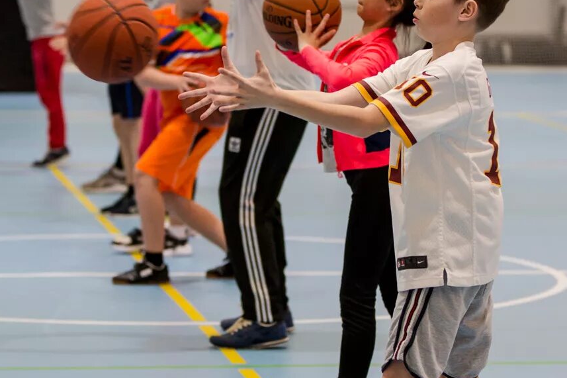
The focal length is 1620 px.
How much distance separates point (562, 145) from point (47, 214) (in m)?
6.19

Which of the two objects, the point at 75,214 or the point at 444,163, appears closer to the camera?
the point at 444,163

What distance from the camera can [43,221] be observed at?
10.6m

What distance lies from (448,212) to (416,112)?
0.98 feet

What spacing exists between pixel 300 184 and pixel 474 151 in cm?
833

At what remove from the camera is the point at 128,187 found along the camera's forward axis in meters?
11.2

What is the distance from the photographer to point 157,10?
367 inches

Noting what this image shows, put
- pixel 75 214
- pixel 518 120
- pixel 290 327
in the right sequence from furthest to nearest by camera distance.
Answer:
pixel 518 120 → pixel 75 214 → pixel 290 327

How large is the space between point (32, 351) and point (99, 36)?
138 cm

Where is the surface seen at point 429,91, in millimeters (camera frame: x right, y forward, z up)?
(379, 4255, 255)

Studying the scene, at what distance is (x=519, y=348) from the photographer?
7.14 metres

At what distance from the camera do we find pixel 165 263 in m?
8.72

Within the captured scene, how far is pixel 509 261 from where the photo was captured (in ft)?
30.8

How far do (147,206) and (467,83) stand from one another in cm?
418

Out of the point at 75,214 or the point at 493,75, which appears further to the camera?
the point at 493,75

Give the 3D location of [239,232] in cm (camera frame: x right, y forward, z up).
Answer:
(-19, 700, -19)

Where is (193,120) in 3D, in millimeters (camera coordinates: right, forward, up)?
(-422, 7604, 320)

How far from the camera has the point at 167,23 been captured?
880 cm

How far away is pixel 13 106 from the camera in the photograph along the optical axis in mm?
18732

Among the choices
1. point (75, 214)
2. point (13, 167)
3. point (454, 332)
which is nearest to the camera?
point (454, 332)

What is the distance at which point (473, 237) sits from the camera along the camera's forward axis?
4.36 metres

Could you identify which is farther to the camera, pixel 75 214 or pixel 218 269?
pixel 75 214

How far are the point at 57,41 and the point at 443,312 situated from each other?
9.15 metres
